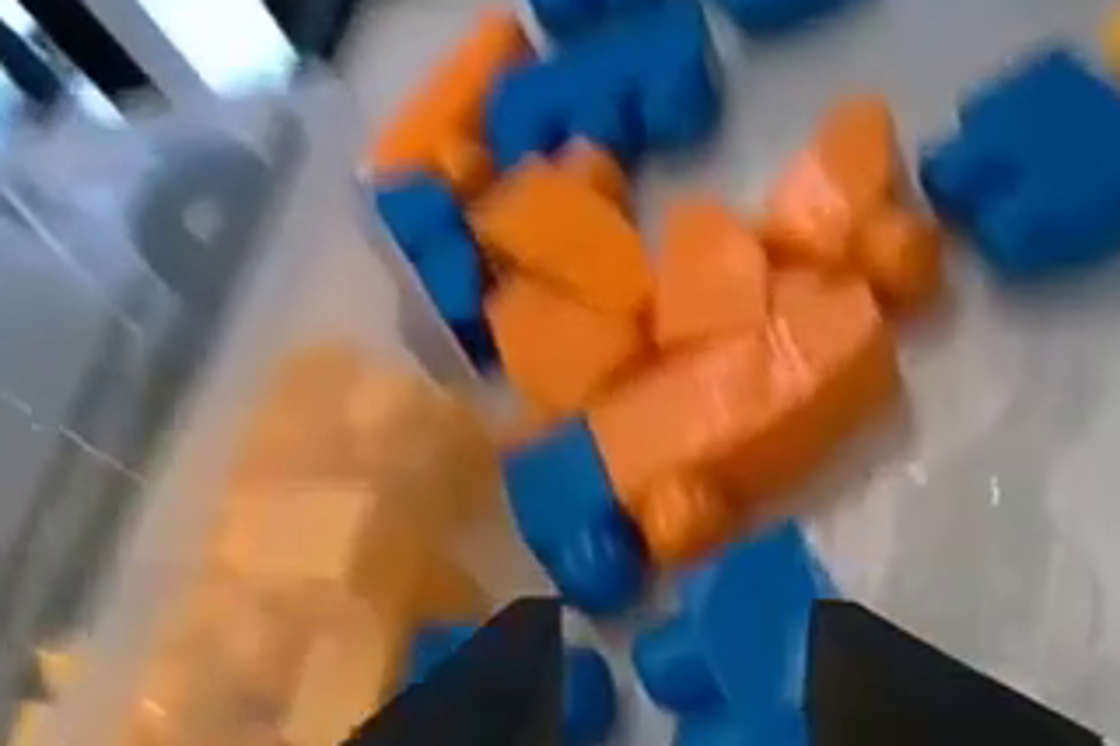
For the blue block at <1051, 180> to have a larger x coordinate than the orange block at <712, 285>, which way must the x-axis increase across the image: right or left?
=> Right.
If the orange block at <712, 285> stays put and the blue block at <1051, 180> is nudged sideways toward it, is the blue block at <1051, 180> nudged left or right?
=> Left.
